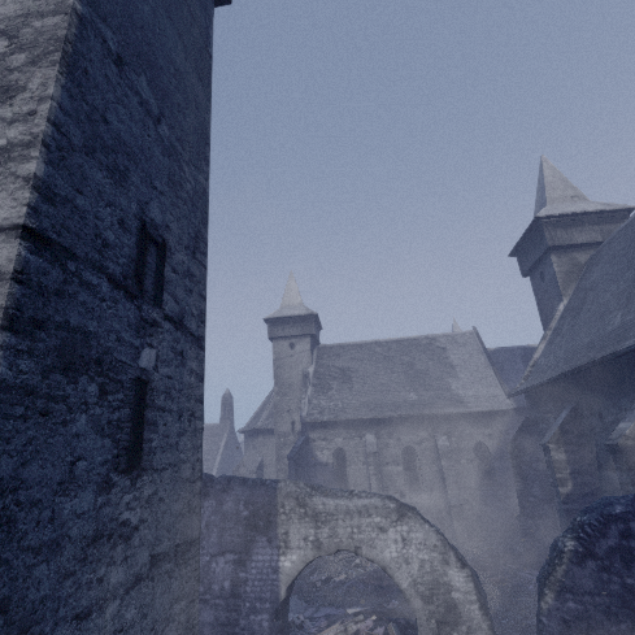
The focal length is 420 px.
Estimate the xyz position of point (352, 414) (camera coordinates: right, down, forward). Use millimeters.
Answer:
(2158, 6271, 28246)

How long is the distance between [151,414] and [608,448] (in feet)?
38.5

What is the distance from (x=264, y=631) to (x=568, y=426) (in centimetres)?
1150

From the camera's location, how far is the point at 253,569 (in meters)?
9.98

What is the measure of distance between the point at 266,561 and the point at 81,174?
9.54 m

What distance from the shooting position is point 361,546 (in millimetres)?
9667

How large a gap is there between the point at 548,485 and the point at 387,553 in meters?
12.3

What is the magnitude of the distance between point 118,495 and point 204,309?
2848 millimetres

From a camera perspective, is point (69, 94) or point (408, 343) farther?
point (408, 343)

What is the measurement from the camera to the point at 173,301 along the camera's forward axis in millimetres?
4911

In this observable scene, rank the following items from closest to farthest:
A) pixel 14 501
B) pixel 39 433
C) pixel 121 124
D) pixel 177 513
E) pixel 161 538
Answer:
pixel 14 501, pixel 39 433, pixel 121 124, pixel 161 538, pixel 177 513

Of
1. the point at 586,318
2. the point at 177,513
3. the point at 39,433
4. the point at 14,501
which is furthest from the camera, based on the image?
the point at 586,318

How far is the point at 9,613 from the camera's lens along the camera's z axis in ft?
8.04

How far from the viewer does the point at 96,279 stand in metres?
3.44

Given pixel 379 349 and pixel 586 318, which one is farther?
pixel 379 349

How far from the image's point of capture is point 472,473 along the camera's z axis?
1056 inches

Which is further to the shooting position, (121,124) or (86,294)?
(121,124)

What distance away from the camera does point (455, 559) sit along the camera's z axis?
9.29 metres

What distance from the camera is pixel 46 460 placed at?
2.78 metres

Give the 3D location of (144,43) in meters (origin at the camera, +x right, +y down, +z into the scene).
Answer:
(-2.11, -3.34, 4.64)

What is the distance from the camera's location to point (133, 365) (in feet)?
12.9

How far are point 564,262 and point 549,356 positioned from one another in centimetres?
554

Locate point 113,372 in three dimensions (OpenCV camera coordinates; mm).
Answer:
(-1821, 475, 3610)
